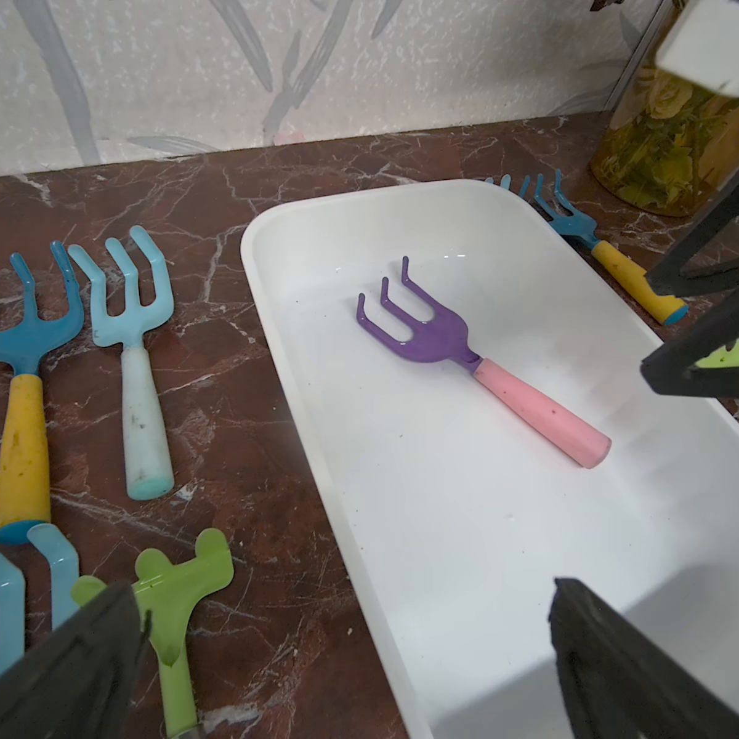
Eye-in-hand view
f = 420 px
Which side of the fingers is the pink handle at pixel (585, 444) on, and how far over? Tell me briefly.
Answer: Something like 16.6 centimetres to the right.
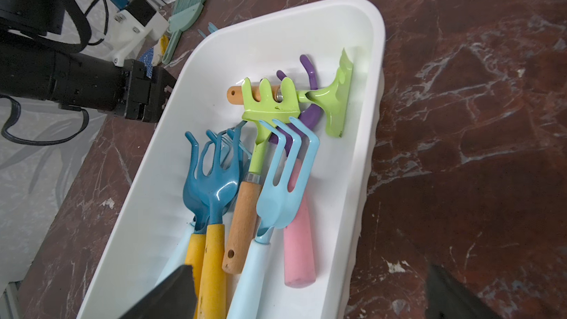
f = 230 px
Which side of the fingers is the pink handle at pixel (299, 254) on, and how far over? Tell me briefly.
Answer: Something like 0.7 centimetres to the left.
